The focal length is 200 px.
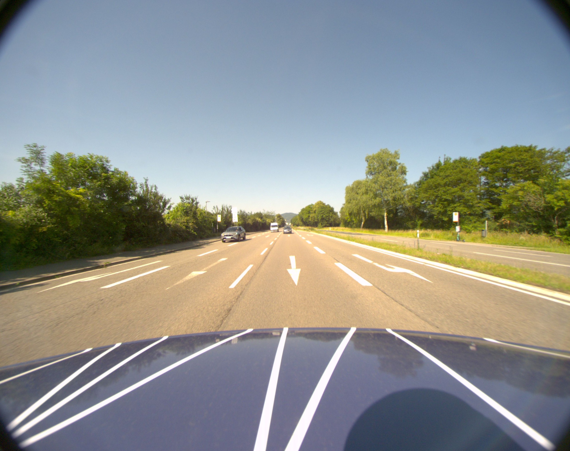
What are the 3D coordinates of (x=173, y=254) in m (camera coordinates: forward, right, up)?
(13.94, -7.86, -1.86)

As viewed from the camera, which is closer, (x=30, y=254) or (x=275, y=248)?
(x=30, y=254)

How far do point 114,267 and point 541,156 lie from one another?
43.6m

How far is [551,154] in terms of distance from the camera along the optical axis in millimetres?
24039

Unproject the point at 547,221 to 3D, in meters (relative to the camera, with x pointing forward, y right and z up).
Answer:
(22.41, 29.26, 0.74)

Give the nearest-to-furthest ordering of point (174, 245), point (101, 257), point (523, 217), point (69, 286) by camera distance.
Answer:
point (69, 286), point (101, 257), point (174, 245), point (523, 217)

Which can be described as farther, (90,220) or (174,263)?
(90,220)

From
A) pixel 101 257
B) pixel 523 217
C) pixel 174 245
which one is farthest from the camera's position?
pixel 523 217

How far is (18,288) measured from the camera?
20.2 ft

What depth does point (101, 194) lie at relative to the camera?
39.2ft

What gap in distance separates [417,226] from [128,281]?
165 ft

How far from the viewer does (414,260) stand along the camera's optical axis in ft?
28.9

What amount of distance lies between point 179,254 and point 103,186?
5873 millimetres

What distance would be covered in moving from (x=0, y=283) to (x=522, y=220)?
42175 mm

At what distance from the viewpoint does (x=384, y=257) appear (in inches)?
401

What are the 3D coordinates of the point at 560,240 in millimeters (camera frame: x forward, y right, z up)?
(20841, 28560, -1289)

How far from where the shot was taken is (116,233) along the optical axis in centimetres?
1289

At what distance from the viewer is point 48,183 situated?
8769 millimetres

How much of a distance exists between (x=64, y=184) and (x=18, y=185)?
2813 millimetres

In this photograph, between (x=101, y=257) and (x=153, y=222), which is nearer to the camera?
(x=101, y=257)

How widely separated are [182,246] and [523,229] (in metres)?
38.7

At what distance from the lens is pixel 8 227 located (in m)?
7.87

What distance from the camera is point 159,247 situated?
635 inches
